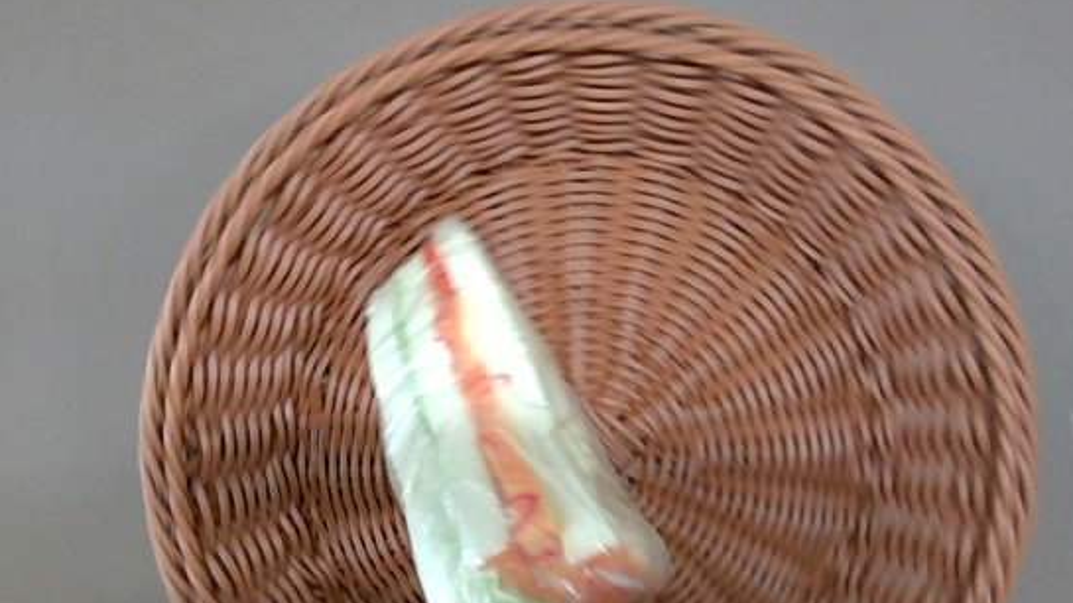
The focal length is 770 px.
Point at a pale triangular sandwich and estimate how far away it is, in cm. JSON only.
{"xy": [495, 464], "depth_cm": 18.9}
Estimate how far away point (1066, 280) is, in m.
0.294
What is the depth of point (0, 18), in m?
0.293
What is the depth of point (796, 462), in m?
0.291
